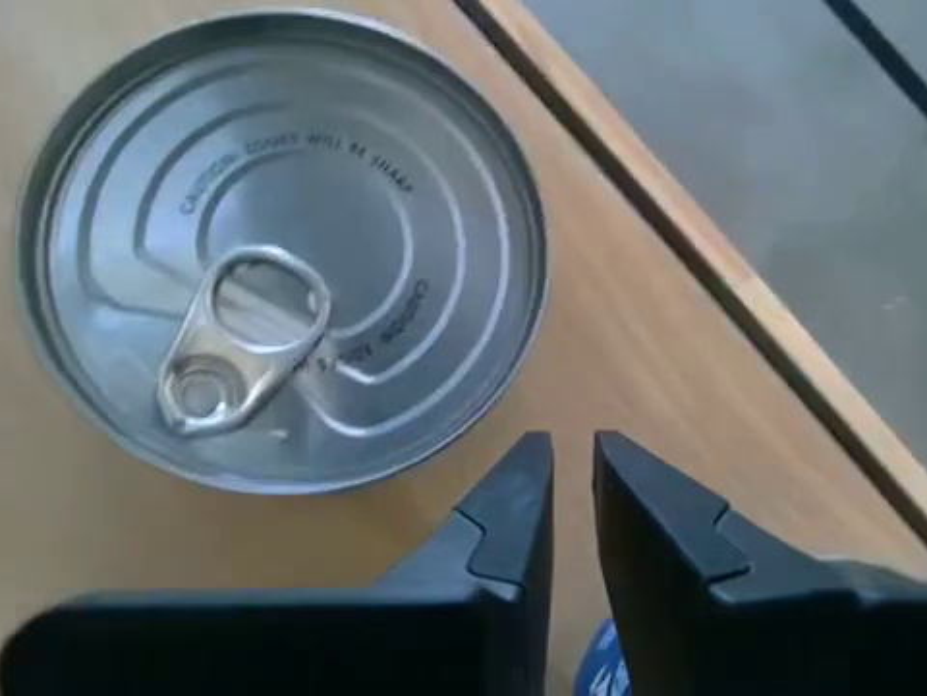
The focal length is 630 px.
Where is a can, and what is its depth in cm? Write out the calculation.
Pixel: (284, 244)
Edges: (18, 252), (547, 252)
Apparent size = 547 - 18 = 529 px
Real size ≈ 8.2 cm
Distance = focal length · real size / apparent size = 630 · 8.2 / 529 = 9.8 cm
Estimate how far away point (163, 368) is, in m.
0.095
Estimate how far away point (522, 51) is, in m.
0.162
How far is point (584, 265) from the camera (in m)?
0.153
